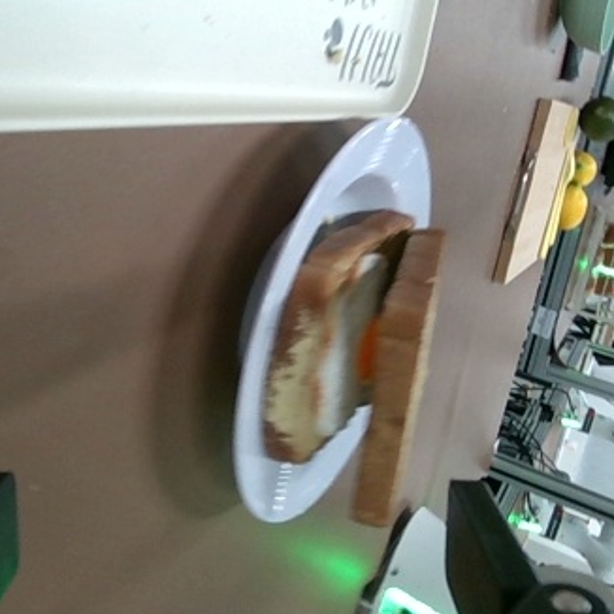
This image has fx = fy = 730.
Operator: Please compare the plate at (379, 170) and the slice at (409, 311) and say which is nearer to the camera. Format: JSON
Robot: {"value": "slice"}
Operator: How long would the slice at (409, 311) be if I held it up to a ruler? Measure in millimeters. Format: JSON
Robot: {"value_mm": 146}
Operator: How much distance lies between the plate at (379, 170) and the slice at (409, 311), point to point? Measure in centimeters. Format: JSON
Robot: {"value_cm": 9.5}
